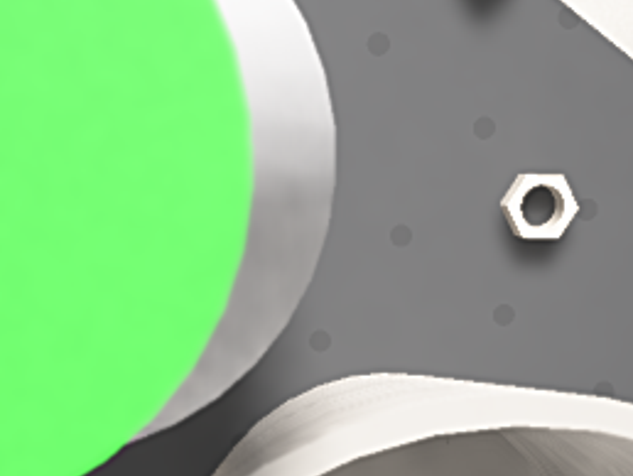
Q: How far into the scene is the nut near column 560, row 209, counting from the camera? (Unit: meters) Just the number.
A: 0.19
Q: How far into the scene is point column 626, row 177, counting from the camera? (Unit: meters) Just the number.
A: 0.20
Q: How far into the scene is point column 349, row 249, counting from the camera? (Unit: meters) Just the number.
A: 0.19
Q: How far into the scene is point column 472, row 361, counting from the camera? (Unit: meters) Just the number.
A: 0.20
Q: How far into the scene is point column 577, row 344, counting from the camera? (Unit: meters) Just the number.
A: 0.20
